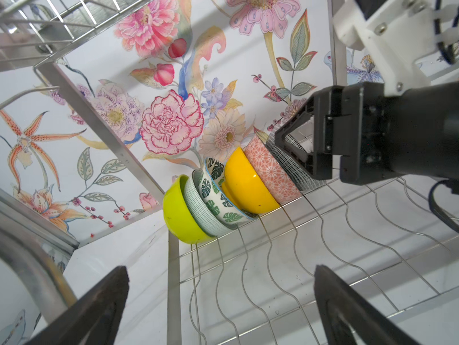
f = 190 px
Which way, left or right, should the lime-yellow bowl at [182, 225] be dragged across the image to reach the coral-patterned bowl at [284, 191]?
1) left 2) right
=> 2)
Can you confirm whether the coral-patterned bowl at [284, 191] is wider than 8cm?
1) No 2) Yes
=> 1)
